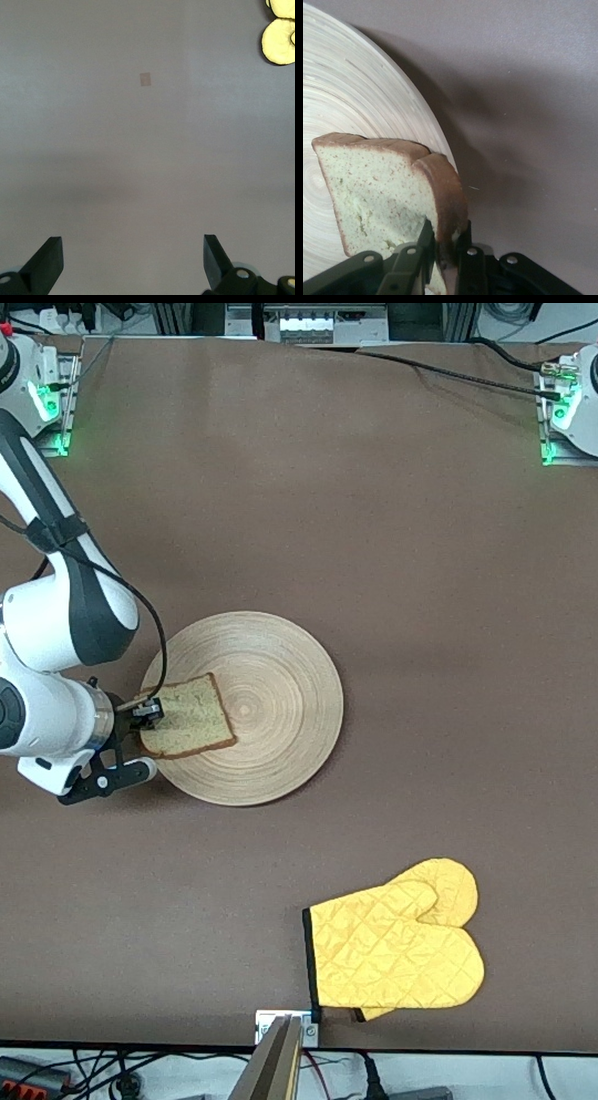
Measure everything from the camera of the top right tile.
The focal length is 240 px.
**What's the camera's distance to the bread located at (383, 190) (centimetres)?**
17 cm

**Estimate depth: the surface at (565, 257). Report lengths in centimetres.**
20 cm

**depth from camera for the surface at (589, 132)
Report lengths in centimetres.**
16 cm

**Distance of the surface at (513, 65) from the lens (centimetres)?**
16 cm

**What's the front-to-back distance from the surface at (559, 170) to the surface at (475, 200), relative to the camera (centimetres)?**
3 cm

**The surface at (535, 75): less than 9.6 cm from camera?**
nope

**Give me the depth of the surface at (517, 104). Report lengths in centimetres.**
17 cm

